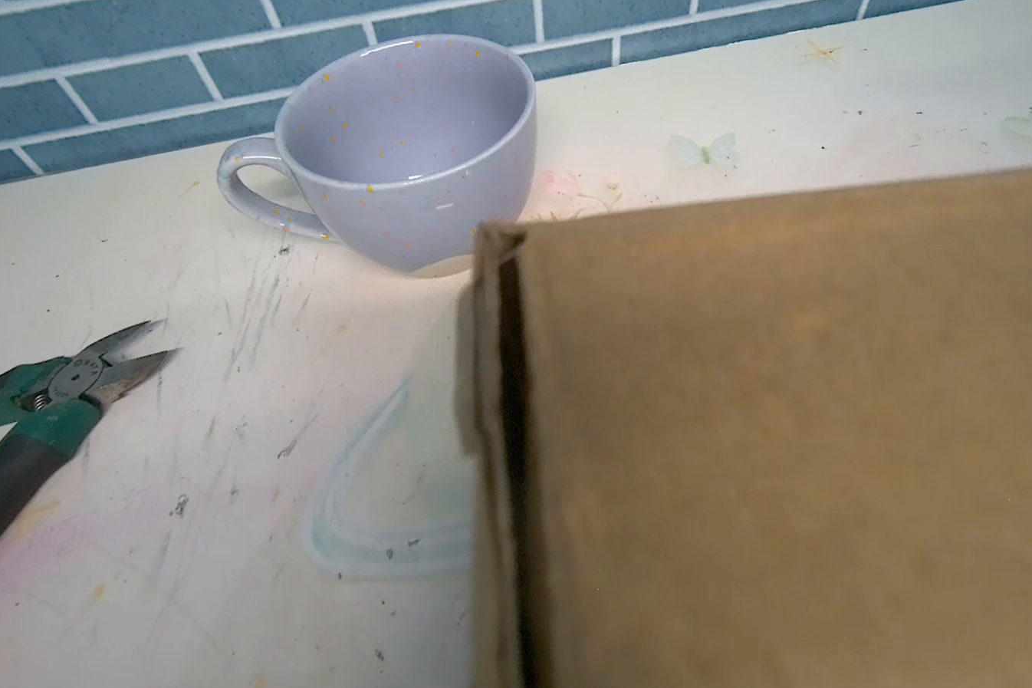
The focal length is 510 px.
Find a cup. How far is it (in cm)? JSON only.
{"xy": [405, 133], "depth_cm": 30.0}
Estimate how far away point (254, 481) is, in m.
0.213
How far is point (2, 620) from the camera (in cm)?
18.9
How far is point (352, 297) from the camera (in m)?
0.271
